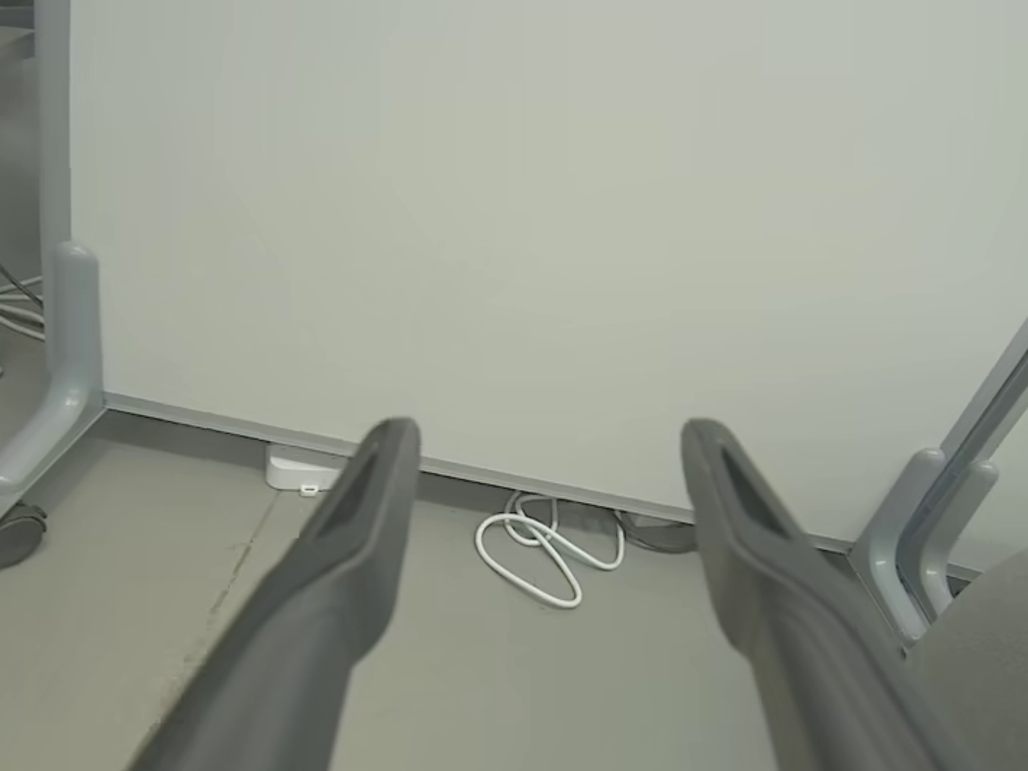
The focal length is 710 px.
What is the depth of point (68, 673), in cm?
56.3
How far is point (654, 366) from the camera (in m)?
0.77
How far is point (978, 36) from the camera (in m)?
0.61
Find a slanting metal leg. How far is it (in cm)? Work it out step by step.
Position in the image: (73, 405)
Edges: (5, 515), (97, 275)
Size in the image = sqrt((97 - 5)^2 + (515 - 275)^2) = 257 px
True size: about 23.8 cm
Distance from the camera = focal length * true size / size in the image = 710 * 23.8 / 257 = 65.8 cm
